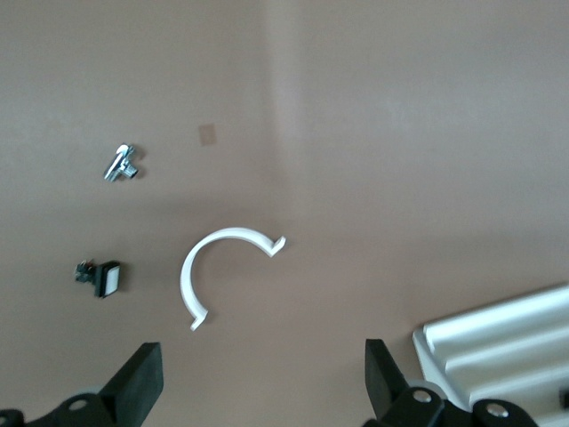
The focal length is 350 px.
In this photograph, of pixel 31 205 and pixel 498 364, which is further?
pixel 31 205

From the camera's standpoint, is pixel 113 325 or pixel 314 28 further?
pixel 113 325

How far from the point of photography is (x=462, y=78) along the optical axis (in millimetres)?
487

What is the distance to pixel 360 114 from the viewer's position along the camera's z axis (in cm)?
49.6

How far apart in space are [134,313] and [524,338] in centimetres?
58.6

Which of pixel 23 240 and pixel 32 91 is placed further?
pixel 23 240

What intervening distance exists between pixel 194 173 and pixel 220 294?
0.635 ft

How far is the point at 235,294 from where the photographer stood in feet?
1.783

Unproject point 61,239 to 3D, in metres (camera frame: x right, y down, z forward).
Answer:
(-0.348, 0.035, 0.527)

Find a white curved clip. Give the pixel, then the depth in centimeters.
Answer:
(186,277), 52.9 centimeters

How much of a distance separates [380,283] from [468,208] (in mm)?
176

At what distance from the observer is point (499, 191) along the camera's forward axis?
515mm

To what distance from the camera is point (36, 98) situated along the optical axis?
0.491 m

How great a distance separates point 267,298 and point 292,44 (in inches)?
14.82

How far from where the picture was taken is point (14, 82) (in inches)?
19.17

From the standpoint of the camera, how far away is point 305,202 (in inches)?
20.38

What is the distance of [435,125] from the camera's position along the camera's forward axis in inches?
19.62

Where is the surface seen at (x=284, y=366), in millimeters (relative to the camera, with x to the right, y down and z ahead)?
(-5, 244, 565)

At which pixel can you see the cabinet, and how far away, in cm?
[497, 347], 48.6 cm
